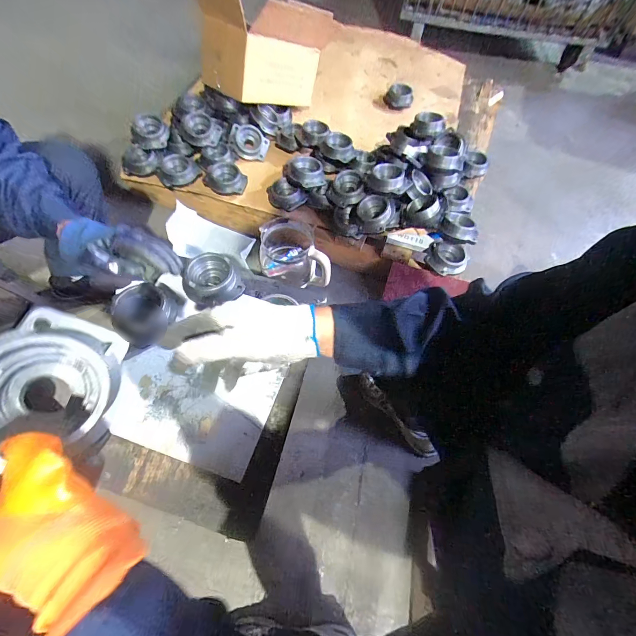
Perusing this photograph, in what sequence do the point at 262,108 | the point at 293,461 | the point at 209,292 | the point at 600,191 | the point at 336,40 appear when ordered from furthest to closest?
the point at 600,191
the point at 336,40
the point at 262,108
the point at 293,461
the point at 209,292

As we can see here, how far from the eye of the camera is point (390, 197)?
848 millimetres

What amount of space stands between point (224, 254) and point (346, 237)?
15.79 inches

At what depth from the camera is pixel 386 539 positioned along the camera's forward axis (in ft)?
2.23

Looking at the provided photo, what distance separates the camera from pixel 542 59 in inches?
64.03

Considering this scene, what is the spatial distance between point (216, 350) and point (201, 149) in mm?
1002

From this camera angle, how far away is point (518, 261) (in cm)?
114.8

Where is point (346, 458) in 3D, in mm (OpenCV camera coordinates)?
(67, 326, 770)

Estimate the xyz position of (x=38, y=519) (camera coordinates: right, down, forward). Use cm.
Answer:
(-16.1, 11.6, 19.0)

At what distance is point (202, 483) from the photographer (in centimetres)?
48.3

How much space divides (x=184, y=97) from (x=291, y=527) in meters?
1.28

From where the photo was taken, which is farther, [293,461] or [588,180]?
[588,180]

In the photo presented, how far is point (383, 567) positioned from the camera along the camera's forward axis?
67.5 cm

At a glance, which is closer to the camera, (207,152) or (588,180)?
(207,152)

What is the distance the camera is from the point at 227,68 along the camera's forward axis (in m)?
0.97

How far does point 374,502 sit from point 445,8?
6.661ft

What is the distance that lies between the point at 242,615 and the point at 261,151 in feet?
3.97

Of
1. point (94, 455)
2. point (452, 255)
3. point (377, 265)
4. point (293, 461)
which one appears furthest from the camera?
point (377, 265)

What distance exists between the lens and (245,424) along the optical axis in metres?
0.51

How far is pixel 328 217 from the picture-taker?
956 millimetres

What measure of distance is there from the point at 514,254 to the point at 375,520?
968 mm

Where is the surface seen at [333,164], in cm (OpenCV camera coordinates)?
(4.8, -48.7, 104.8)

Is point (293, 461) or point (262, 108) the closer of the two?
point (293, 461)
